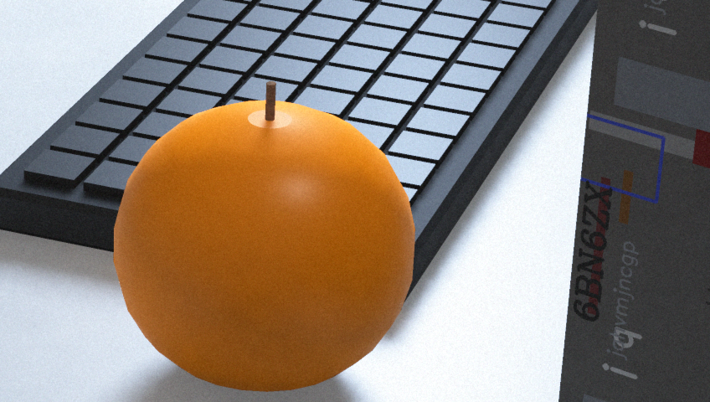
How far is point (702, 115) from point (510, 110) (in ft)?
0.729

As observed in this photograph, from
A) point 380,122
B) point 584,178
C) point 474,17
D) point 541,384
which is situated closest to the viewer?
point 584,178

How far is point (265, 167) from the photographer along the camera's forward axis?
66.5 cm

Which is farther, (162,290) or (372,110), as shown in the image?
(372,110)

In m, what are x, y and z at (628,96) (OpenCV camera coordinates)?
(0.066, -0.025, 0.631)

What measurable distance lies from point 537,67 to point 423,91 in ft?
0.167

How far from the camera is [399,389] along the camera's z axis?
27.81 inches

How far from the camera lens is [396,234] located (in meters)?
0.678

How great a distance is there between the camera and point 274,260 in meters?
0.658

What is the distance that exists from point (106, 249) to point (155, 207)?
101 millimetres

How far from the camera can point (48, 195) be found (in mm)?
768

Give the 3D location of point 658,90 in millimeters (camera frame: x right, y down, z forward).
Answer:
(72, -26, 626)

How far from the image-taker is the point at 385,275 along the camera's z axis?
67.4cm

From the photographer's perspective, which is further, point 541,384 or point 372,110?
point 372,110

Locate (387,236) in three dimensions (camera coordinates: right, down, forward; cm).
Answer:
(0.8, 0.9, 67.4)

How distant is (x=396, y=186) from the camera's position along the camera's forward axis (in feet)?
2.252

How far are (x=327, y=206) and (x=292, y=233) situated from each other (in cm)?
1.2

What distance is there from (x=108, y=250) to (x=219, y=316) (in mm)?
113

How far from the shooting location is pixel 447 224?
78.1 cm

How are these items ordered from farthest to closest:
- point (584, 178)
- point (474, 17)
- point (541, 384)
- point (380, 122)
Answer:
point (474, 17)
point (380, 122)
point (541, 384)
point (584, 178)

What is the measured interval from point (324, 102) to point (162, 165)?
0.525 ft

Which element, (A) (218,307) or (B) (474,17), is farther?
(B) (474,17)

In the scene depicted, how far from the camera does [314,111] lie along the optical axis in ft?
2.268
